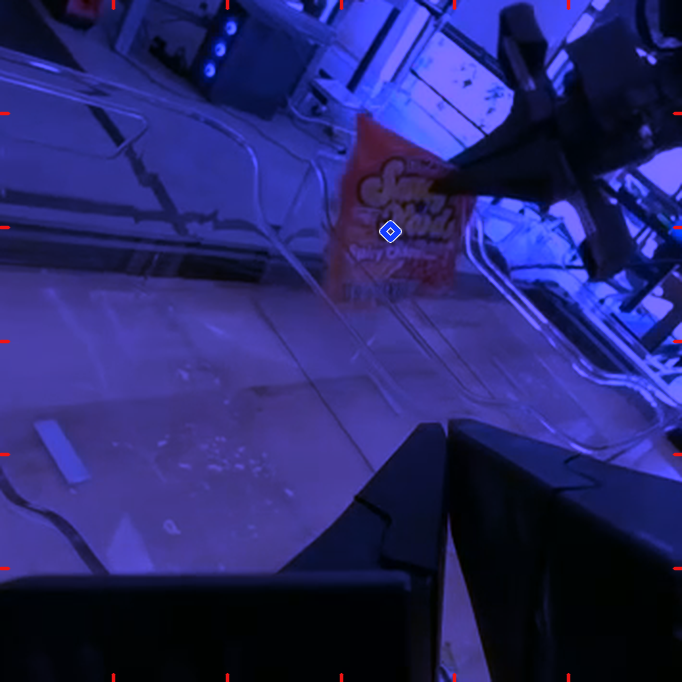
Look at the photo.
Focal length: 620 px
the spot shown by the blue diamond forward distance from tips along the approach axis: 308 mm
